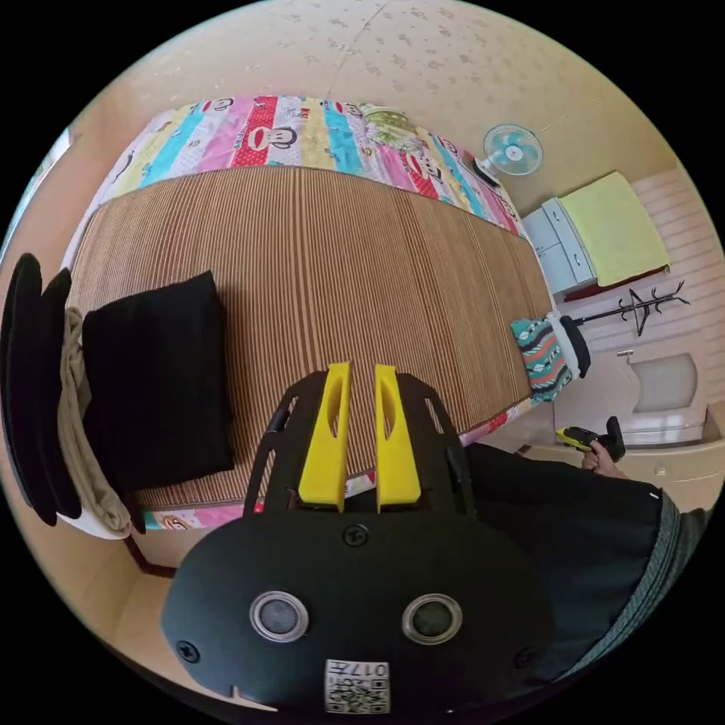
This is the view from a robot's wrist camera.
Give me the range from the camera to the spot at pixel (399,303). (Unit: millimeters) It's about 558 mm away.
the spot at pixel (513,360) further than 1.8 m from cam No.
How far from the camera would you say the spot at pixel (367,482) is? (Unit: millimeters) Somewhere near 426 mm.
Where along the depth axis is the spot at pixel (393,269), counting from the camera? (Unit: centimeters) Around 56.4 cm.
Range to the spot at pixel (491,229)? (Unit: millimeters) Somewhere near 825 mm.
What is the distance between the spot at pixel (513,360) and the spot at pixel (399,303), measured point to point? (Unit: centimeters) 55.0 cm or so.
